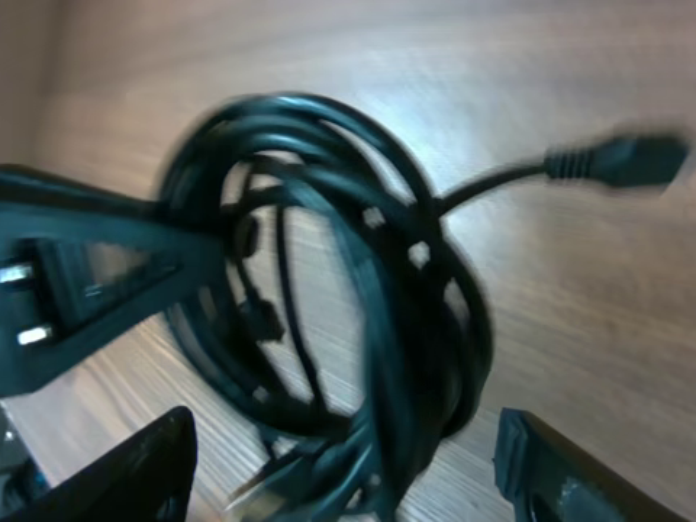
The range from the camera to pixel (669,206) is 8 inches.
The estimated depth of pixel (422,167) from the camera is 11 inches.
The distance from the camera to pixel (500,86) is 10 inches.
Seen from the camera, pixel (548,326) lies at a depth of 9 inches.
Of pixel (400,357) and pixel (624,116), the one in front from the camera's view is pixel (400,357).
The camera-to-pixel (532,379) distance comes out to 9 inches.
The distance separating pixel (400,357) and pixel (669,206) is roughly 6 inches.
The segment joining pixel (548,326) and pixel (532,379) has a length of 1 inch.
